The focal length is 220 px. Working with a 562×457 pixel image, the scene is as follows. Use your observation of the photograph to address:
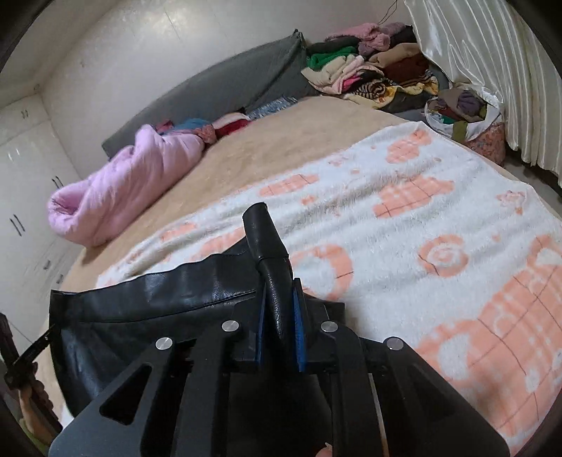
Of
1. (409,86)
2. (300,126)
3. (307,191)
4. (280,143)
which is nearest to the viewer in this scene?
(307,191)

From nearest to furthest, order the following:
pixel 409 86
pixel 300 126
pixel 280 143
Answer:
pixel 280 143 → pixel 300 126 → pixel 409 86

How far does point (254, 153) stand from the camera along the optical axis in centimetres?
76.2

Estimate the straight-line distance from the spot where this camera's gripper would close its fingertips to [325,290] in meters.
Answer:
0.118

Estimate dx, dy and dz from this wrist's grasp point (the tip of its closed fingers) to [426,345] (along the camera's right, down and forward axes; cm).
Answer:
(12.9, 6.5, 0.8)

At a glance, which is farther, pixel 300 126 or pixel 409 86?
pixel 409 86

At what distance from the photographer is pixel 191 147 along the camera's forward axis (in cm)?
105.2

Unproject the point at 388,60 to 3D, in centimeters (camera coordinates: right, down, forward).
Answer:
(70.5, -110.1, 93.3)

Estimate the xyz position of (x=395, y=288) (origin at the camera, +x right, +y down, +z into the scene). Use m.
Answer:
(0.120, 0.060, 0.195)

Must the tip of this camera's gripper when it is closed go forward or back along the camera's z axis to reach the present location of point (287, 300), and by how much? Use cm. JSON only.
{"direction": "back", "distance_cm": 2.5}

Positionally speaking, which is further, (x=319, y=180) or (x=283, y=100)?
(x=283, y=100)

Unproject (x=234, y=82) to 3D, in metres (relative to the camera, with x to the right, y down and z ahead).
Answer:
(-0.374, -1.214, 1.448)

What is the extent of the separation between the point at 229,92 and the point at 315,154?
1.424m

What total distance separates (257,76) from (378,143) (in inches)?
58.84

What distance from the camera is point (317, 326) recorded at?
0.078 metres

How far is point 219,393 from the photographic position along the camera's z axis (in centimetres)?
4.5

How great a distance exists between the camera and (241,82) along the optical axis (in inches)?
57.10

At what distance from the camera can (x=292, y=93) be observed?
59.07 inches

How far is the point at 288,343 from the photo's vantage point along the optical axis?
3.37 inches

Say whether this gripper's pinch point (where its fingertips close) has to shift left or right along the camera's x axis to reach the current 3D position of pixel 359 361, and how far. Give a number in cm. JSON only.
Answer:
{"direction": "right", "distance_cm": 2.5}

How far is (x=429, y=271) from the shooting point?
186 millimetres

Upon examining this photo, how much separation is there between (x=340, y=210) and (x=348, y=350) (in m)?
0.273

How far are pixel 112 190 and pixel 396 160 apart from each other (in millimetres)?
998

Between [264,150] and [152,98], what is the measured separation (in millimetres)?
1724

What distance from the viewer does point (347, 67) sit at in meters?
1.020

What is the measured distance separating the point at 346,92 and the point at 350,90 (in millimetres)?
29

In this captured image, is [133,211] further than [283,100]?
No
